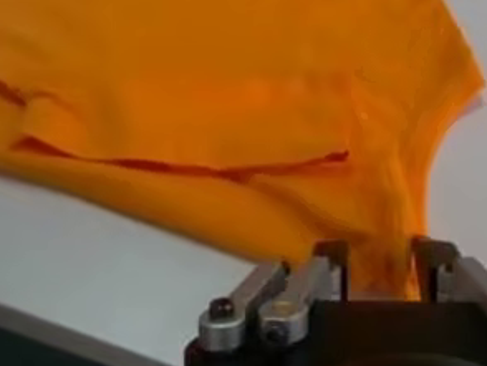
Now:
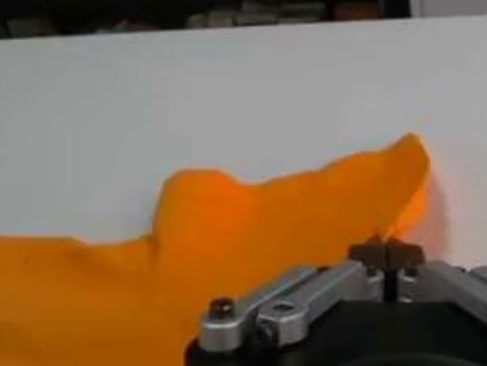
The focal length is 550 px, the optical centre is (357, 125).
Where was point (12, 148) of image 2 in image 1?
out of view
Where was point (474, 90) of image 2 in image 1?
out of view
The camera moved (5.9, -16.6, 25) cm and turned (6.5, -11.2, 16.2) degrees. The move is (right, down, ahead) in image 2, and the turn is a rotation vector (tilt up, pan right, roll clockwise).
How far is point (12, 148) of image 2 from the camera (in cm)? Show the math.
Match in image 1: out of view, so can't triangulate
Depth ~ 37.4 cm
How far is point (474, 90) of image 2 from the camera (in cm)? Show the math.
Match in image 1: out of view, so can't triangulate
Depth ~ 33.7 cm
